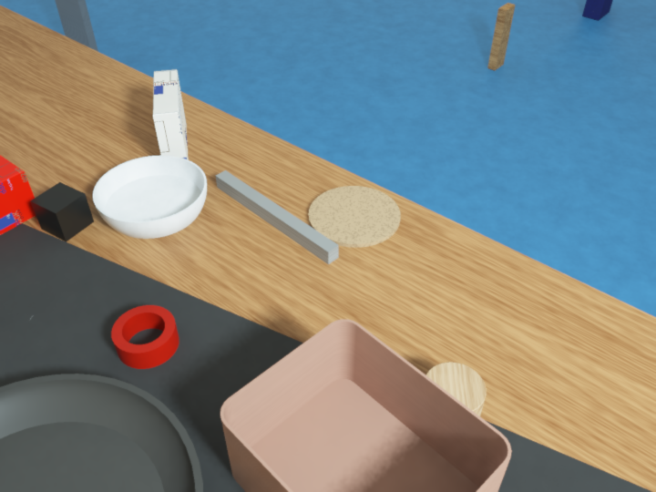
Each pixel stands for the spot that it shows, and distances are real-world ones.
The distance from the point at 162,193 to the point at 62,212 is 9.8 cm.
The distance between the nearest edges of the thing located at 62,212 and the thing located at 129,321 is 13.5 cm.
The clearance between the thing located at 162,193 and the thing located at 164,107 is 0.8 cm.
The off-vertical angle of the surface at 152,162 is 8°.
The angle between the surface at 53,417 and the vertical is 56°.
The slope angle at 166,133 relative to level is 90°.
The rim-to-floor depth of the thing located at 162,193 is 2.0 cm.
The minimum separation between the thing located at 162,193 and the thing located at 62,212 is 0.5 cm.
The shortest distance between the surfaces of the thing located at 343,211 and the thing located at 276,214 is 0.8 cm.
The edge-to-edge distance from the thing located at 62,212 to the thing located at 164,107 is 9.7 cm.
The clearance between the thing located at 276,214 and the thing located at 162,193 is 1.4 cm.
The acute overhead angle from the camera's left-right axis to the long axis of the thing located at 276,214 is 45°.
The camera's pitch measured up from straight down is 48°.
